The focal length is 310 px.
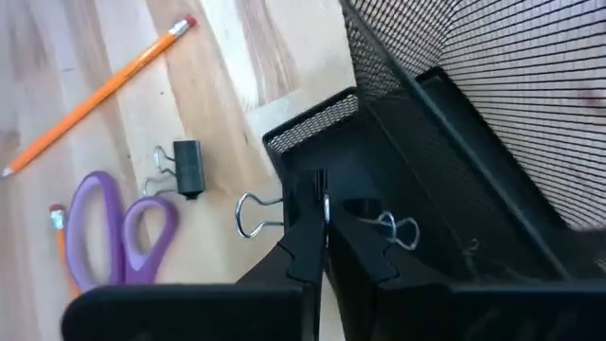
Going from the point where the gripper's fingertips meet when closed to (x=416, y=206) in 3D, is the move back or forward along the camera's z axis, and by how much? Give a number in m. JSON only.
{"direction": "forward", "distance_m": 0.053}

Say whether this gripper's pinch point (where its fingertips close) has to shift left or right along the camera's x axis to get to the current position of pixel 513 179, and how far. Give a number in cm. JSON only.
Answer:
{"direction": "right", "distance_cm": 10.1}

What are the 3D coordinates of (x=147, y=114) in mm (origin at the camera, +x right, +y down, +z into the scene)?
(-113, -40, 222)

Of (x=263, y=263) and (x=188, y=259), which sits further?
(x=188, y=259)

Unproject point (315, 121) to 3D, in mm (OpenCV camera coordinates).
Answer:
(7, -27, 170)

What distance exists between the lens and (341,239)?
0.270 ft

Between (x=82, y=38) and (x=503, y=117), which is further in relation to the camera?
(x=82, y=38)

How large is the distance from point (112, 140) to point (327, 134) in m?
0.158

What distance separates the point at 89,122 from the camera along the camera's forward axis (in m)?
0.232

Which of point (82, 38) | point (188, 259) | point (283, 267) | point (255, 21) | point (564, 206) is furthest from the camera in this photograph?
point (82, 38)

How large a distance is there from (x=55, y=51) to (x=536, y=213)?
1.203 feet

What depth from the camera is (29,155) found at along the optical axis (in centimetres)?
23.5

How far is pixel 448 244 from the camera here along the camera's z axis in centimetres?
15.3

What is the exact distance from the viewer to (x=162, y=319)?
0.117 feet

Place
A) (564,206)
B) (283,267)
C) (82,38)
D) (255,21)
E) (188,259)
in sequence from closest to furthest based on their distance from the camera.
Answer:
1. (283,267)
2. (564,206)
3. (188,259)
4. (255,21)
5. (82,38)

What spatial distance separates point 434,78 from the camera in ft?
0.604

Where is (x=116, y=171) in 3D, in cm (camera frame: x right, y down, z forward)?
(-13.0, 0.1, 21.5)

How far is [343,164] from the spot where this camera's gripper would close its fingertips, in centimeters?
7.2

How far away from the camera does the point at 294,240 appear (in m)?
0.076

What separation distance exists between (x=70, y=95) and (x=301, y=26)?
19.1 cm

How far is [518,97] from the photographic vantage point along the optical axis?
0.562ft

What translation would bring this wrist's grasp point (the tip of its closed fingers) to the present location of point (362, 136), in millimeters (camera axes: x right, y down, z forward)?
(24, -38, 70)

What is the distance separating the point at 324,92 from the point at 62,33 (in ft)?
0.789

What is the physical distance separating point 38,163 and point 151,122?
100mm

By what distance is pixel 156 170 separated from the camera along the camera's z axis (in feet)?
0.682

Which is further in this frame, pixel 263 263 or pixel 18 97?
pixel 18 97

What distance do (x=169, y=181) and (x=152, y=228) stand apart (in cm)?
3.2
